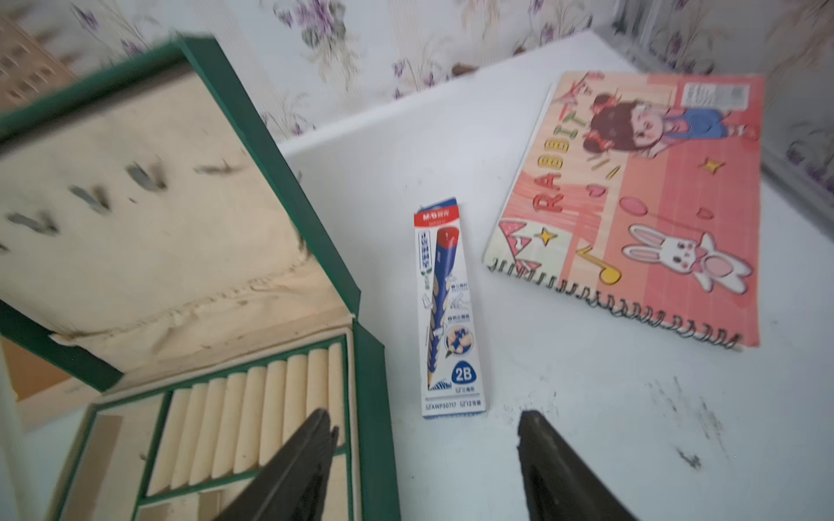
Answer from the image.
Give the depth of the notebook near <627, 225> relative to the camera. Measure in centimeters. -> The distance between the lens and the notebook near <627, 225> is 25.6 cm.
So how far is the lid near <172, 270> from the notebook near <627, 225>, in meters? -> From the lid near <172, 270> to the notebook near <627, 225> it is 0.359 m.
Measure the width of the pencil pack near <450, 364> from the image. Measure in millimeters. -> For the pencil pack near <450, 364>, the width is 45 mm.
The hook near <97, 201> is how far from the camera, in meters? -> Along the camera's viewing axis, the hook near <97, 201> is 0.174 m out.
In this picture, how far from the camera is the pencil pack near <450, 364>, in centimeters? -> The pencil pack near <450, 364> has a depth from the camera of 22.8 cm.
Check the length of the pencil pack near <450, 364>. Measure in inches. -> In real life, the pencil pack near <450, 364> is about 7.2 in long.
